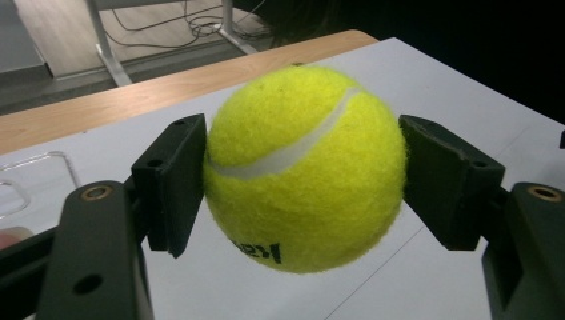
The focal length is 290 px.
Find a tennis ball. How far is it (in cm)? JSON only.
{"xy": [304, 158], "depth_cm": 6.4}
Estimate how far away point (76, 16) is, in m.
1.971
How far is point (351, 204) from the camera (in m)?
0.067
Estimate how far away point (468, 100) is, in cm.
48.1
